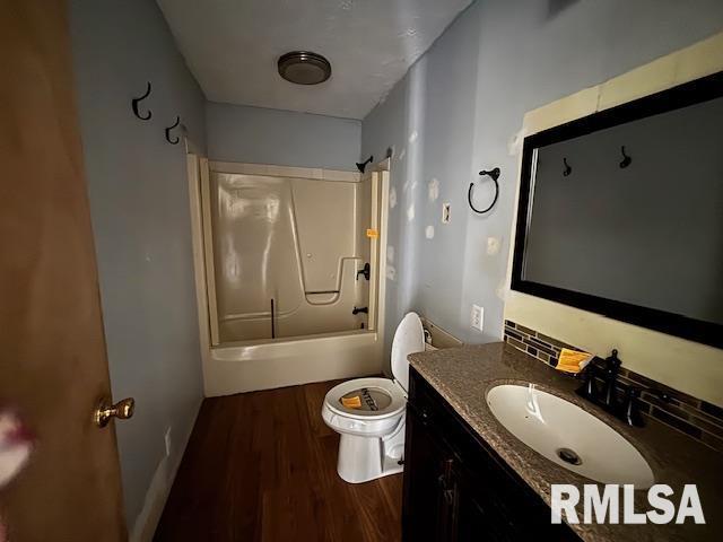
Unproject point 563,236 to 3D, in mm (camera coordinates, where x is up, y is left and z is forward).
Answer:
(124, -724, 1047)

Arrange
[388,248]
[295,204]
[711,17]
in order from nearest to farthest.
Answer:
[711,17]
[388,248]
[295,204]

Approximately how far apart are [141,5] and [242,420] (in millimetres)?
2339

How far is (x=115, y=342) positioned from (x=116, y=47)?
106cm

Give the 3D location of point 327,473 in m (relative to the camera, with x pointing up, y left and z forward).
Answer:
(-1.13, 0.19, 1.63)

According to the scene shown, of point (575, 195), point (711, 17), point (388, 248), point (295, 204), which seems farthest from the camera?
point (295, 204)

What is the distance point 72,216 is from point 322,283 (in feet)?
8.59

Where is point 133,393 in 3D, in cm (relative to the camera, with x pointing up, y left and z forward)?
(-48, 89, 115)

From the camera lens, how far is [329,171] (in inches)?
115

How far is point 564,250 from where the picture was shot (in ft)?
3.42

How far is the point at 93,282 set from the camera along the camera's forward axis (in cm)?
65

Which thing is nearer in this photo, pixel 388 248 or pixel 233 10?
pixel 233 10

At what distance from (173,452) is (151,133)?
5.38 feet

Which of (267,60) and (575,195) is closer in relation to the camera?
(575,195)

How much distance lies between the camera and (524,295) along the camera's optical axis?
1162 mm

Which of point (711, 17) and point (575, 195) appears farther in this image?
point (575, 195)

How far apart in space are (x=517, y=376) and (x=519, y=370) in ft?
0.16

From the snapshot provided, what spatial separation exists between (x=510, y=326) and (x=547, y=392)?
33 centimetres

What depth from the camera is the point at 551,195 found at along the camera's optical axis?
108cm

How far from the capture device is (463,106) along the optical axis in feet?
4.86

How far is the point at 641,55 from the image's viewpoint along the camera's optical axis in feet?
2.60

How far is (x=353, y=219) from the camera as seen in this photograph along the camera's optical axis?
3.16 m

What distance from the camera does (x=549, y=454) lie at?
2.70ft
